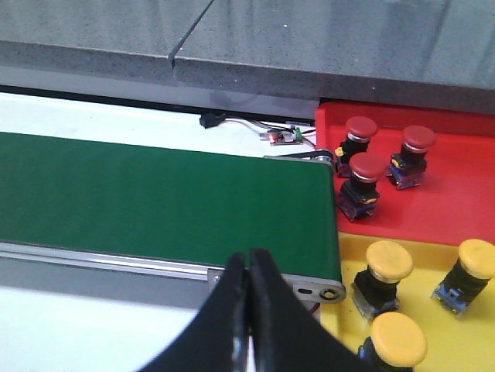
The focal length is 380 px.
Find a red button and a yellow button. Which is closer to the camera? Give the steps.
Red button: pixel (361, 127), depth ≈ 45.2 cm
Yellow button: pixel (399, 340), depth ≈ 26.3 cm
Compare the depths: 26.3 < 45.2
Answer: yellow button
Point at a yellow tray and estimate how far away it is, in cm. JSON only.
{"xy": [461, 344], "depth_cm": 34.1}
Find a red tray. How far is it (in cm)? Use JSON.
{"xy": [449, 209], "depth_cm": 45.9}
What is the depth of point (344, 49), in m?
0.585
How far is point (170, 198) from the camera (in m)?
0.372
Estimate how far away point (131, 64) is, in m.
0.561
